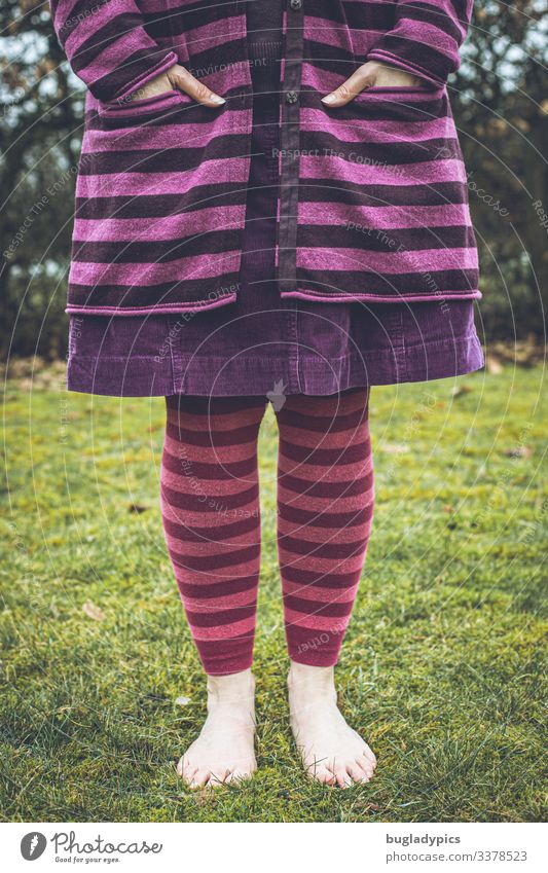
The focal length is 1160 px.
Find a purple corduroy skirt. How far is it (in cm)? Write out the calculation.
Location: (268, 320)
Opposite edges: (71, 329), (472, 304)
Apparent size = √((472 - 71)² + (329 - 304)²) = 402 px
Actual size ≈ 51.0 cm
Distance from the camera = focal length · actual size / apparent size = 1160 · 51.0 / 402 = 147.2 cm
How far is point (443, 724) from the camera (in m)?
1.712
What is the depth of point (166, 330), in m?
1.467
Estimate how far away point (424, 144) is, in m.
1.471
